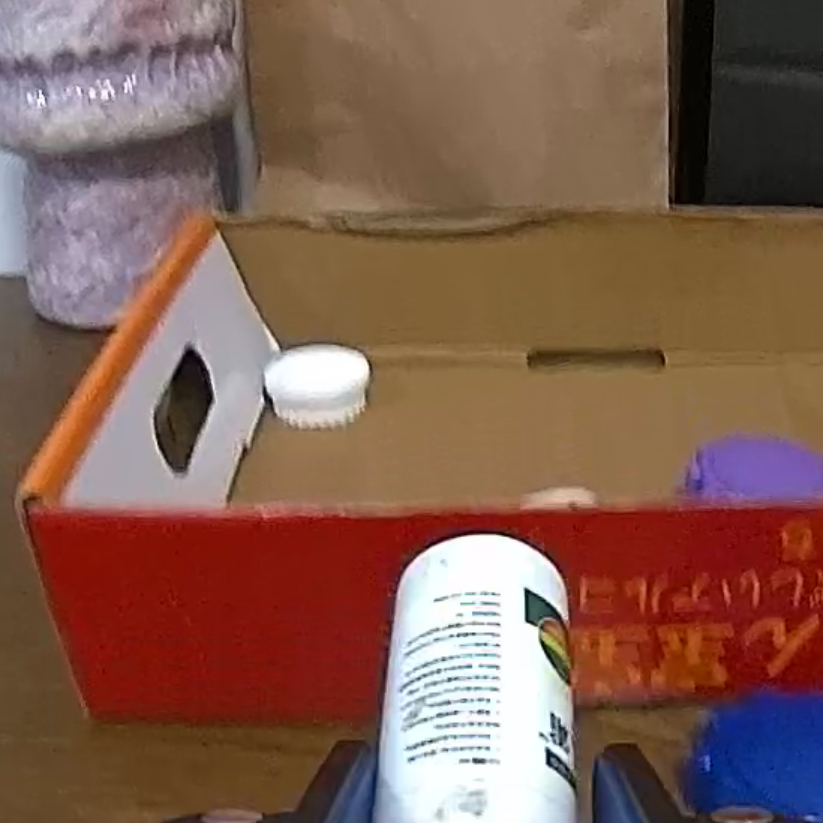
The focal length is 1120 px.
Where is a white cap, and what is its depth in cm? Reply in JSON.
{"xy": [318, 390], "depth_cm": 43.4}
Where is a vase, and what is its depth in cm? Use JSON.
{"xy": [101, 65], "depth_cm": 45.4}
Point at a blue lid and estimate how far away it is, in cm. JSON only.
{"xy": [798, 769], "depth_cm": 25.6}
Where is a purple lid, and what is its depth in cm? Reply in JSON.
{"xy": [760, 469], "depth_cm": 36.8}
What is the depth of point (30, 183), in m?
0.508
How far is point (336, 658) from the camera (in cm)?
28.1
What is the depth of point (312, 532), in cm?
25.7
